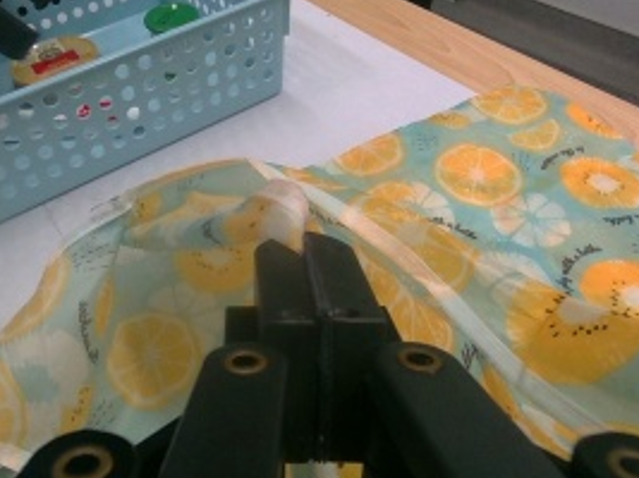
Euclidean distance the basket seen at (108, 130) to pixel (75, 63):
0.11 metres
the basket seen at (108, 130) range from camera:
0.32 metres
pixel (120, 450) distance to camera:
0.06 metres
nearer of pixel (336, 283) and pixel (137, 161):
Pixel (336, 283)
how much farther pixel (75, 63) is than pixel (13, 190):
0.08 metres
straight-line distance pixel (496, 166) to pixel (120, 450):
0.32 metres
